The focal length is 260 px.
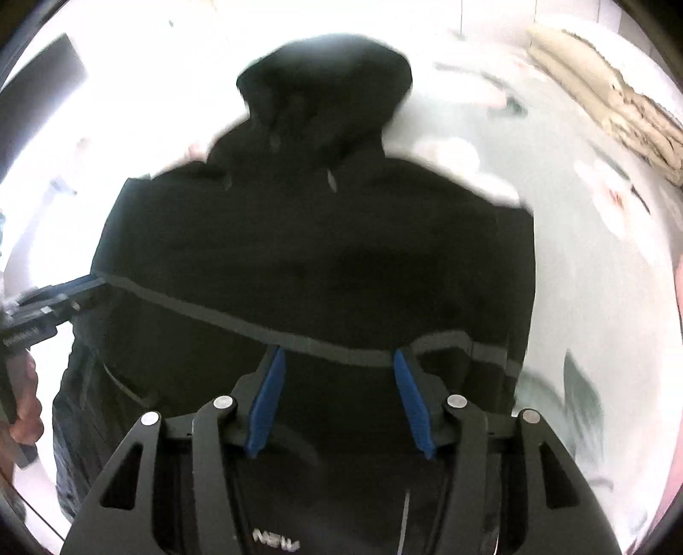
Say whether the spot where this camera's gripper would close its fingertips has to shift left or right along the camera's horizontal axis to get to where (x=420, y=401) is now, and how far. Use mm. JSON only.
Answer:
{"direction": "right", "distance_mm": 25}

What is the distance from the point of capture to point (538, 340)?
181 mm

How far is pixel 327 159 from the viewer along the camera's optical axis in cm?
25.8

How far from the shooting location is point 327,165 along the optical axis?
25.6 cm

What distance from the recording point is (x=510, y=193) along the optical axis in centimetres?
24.8

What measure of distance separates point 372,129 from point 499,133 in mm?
210

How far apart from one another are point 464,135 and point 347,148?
0.586ft

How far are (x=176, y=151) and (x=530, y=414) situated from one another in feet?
1.878

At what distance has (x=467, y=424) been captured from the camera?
0.062 meters

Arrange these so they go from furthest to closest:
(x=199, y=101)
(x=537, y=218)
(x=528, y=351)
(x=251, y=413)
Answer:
(x=199, y=101) → (x=537, y=218) → (x=528, y=351) → (x=251, y=413)

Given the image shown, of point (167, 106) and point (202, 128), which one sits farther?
point (167, 106)

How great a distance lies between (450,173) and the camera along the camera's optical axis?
26.8 centimetres

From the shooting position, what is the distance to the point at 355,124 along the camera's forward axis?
0.264m

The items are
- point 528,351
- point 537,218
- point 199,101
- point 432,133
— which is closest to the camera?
point 528,351

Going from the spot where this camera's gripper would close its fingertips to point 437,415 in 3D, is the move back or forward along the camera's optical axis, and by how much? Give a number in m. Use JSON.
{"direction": "back", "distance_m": 0.060}

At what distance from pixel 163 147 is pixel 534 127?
2.364 ft

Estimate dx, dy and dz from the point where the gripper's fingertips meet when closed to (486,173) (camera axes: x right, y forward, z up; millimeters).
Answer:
(177, 134, 171)

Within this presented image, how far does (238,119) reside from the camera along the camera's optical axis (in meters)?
0.386

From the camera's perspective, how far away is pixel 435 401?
0.076 meters

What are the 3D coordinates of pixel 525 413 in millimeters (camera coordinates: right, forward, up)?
(61, 62, -42)

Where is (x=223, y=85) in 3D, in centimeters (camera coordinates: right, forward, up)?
(-32.1, 51.3, 54.5)

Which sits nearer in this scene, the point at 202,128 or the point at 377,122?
the point at 377,122

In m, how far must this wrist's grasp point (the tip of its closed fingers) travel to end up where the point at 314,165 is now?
0.205

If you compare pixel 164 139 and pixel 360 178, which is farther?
pixel 164 139

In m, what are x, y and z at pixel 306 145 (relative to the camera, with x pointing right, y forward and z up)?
(-0.038, 0.261, 0.153)

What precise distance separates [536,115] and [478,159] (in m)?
0.270

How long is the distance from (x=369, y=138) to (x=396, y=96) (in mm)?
80
